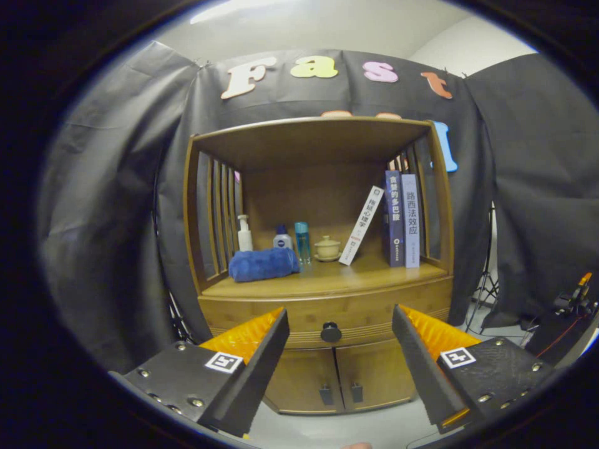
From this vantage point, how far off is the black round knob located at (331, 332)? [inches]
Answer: 13.6 inches.
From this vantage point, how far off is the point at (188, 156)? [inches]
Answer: 14.8 inches.
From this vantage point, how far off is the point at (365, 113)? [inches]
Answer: 29.2 inches.
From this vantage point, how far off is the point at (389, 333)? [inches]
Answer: 13.9 inches.
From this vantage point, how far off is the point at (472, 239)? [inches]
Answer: 28.9 inches.
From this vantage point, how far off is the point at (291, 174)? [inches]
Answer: 28.6 inches.
